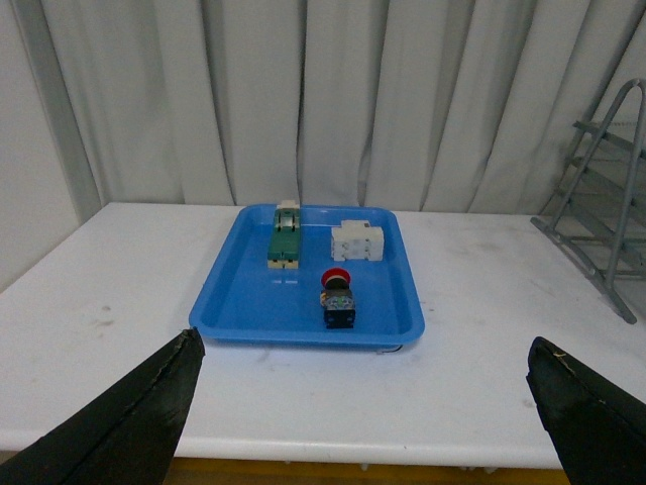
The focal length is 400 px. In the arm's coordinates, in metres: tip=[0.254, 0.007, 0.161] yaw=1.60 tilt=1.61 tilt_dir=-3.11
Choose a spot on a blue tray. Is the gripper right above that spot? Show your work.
Blue tray: at (251, 298)
Spot straight below the gripper: below the image
Error right in the image ≈ -0.096 m
Error up in the image ≈ 0.359 m
Image right, in the arm's axes = (cos(yaw), sin(yaw)) = (cos(1.60), sin(1.60)) = (-0.029, 1.000)
Image up, in the arm's axes = (-sin(yaw), cos(yaw)) = (-1.000, -0.029)
Move = error right × image right + error up × image up = -0.096 × (-0.029, 1.000) + 0.359 × (-1.000, -0.029) = (-0.356, -0.106) m
Goal = tip + move = (0.254, 0.007) + (-0.356, -0.106) = (-0.102, -0.099) m
Distance to move = √((-0.356)² + (-0.106)²) = 0.371 m
Lined up (within 0.02 m)? 0.371 ≥ 0.02, so no
